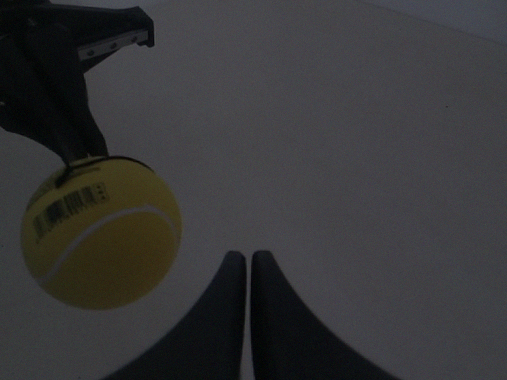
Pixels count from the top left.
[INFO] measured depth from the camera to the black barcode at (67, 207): 14.0 centimeters
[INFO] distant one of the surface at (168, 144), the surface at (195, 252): the surface at (168, 144)
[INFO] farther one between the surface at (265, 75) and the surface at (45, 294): the surface at (265, 75)
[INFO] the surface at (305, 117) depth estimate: 43.0 centimeters
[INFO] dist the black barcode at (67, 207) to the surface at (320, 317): 16.8 centimeters
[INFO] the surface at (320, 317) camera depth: 24.4 centimeters
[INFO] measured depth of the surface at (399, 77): 46.5 centimeters
